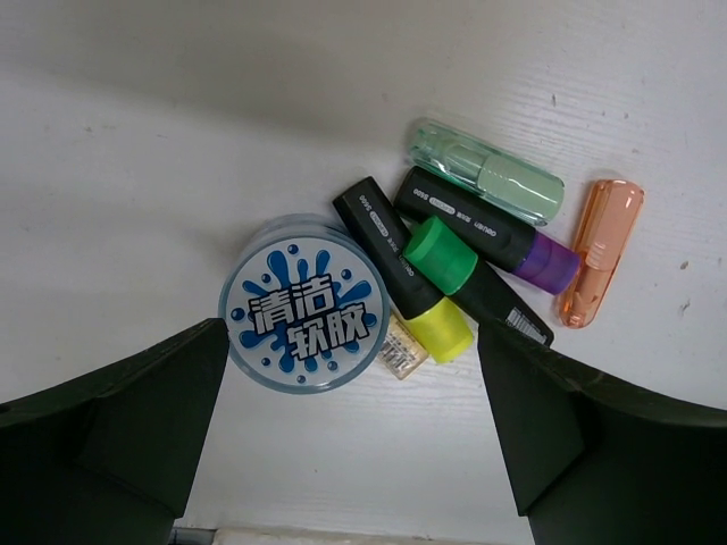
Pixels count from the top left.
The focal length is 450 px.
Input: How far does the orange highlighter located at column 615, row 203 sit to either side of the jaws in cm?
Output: 13.9 right
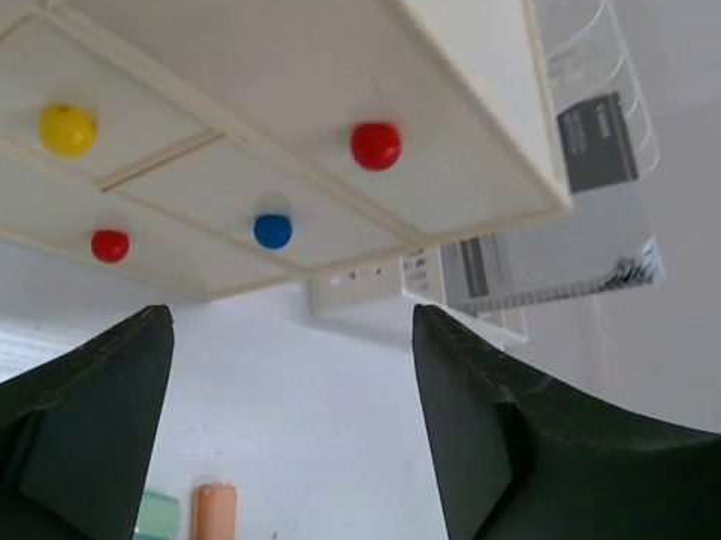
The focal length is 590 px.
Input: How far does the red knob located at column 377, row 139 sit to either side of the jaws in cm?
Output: 3.0 right
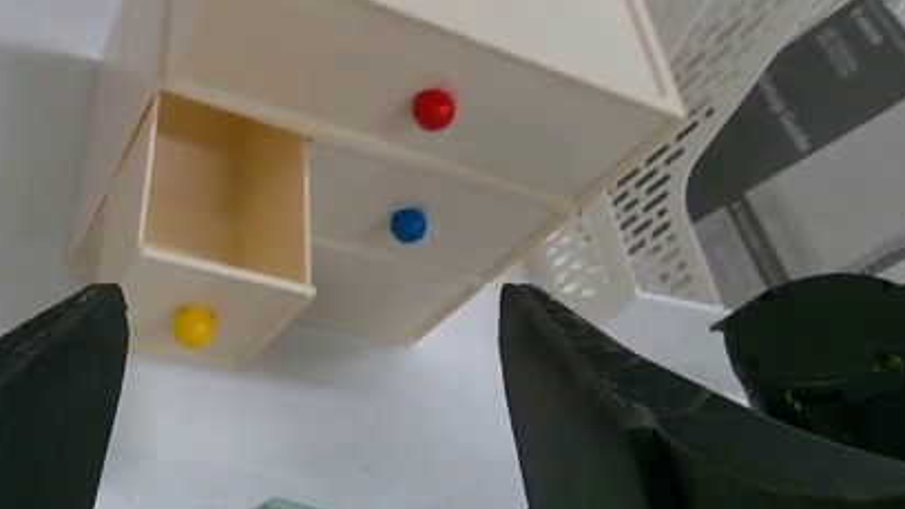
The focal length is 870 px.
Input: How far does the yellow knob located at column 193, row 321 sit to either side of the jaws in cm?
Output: 5.4 left
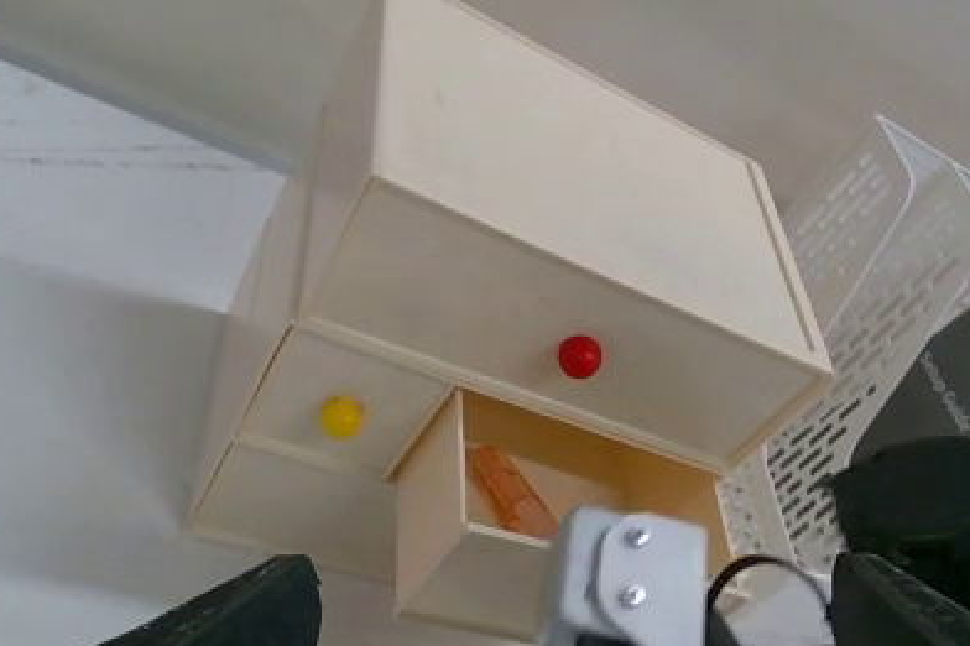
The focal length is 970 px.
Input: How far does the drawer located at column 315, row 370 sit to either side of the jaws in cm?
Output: 11.6 left
